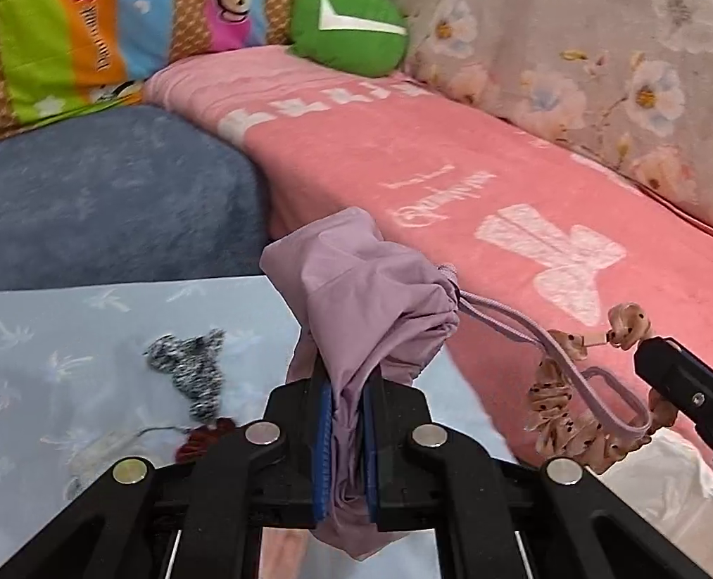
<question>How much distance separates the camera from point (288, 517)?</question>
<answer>2.8 inches</answer>
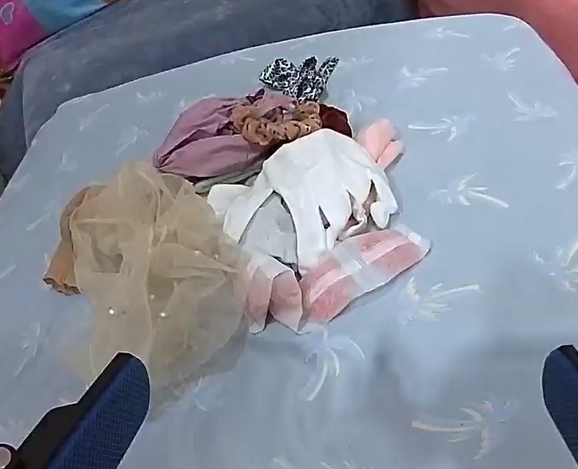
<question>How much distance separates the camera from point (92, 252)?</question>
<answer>13.4 inches</answer>
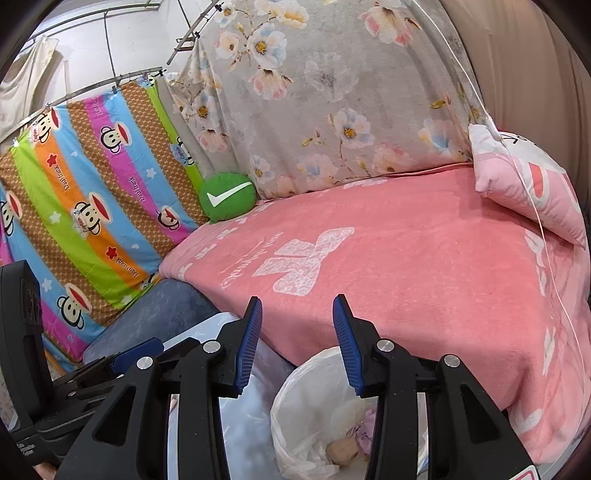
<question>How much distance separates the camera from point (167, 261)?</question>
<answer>42.9 inches</answer>
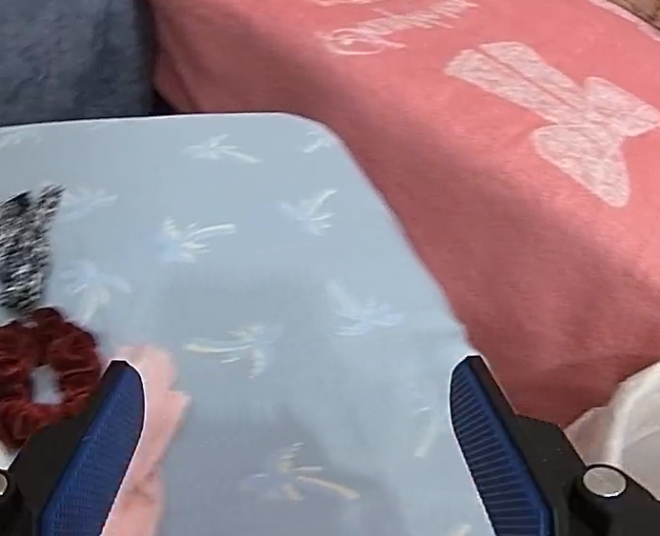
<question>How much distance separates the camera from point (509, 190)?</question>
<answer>18.4 inches</answer>
